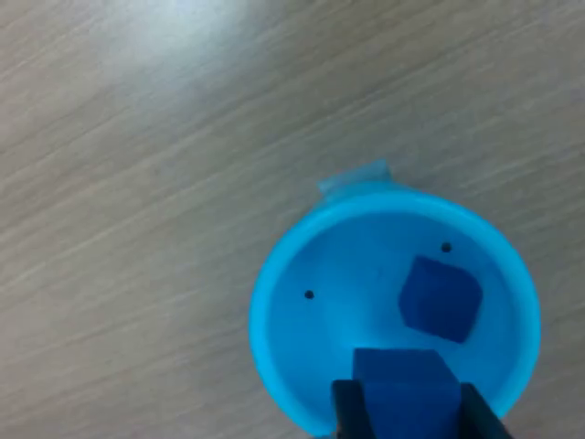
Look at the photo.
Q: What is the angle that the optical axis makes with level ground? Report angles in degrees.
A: 76
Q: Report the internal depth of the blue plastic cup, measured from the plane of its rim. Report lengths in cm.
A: 7.0
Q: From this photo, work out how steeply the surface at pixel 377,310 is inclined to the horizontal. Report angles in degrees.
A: 1
